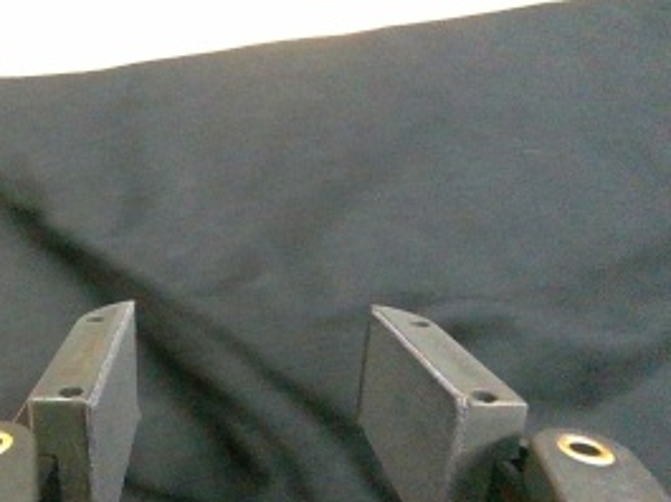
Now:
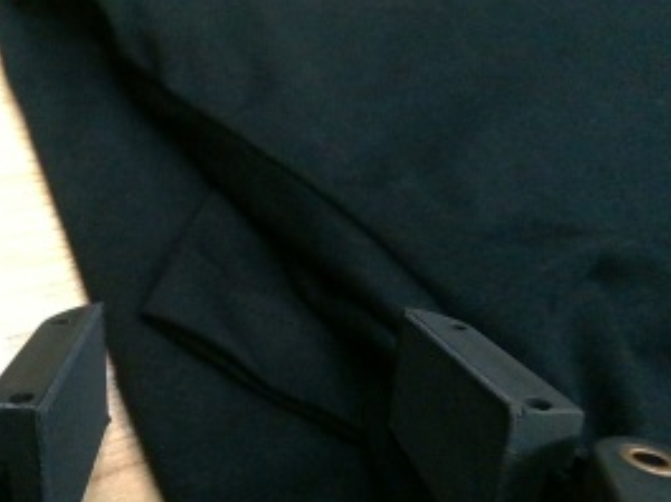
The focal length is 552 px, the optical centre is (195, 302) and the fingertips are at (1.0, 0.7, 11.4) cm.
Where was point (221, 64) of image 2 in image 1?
[99, 193]
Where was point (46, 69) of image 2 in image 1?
out of view
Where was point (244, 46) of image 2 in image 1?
[121, 171]
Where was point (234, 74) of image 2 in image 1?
[110, 200]
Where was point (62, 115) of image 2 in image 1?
out of view
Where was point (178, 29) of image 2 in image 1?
[58, 167]
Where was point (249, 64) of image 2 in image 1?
[125, 188]
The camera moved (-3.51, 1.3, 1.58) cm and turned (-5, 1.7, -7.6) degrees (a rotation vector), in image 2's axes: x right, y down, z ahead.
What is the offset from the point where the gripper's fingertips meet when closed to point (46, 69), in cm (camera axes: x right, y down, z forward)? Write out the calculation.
Same point in image 1: out of view, so can't triangulate
Estimated depth: about 15.1 cm
Right of the camera = (x - centre x) * depth / focal length = (46 - 195) * 15.1 / 552 = -4.1 cm
Down from the camera = (y - centre y) * depth / focal length = (69 - 302) * 15.1 / 552 = -6.4 cm
Offset = (right, down, depth) - fingertips = (-4.1, -6.4, 15.1) - (1.0, 0.7, 11.4) = (-5.1, -7.1, 3.7) cm
Between the fingers? no
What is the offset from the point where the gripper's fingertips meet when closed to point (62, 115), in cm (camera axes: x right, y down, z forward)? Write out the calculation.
Same point in image 1: out of view, so can't triangulate
Estimated depth: about 14.1 cm
Right of the camera = (x - centre x) * depth / focal length = (62 - 195) * 14.1 / 552 = -3.4 cm
Down from the camera = (y - centre y) * depth / focal length = (115 - 302) * 14.1 / 552 = -4.8 cm
Offset = (right, down, depth) - fingertips = (-3.4, -4.8, 14.1) - (1.0, 0.7, 11.4) = (-4.4, -5.5, 2.7) cm
Between the fingers? no
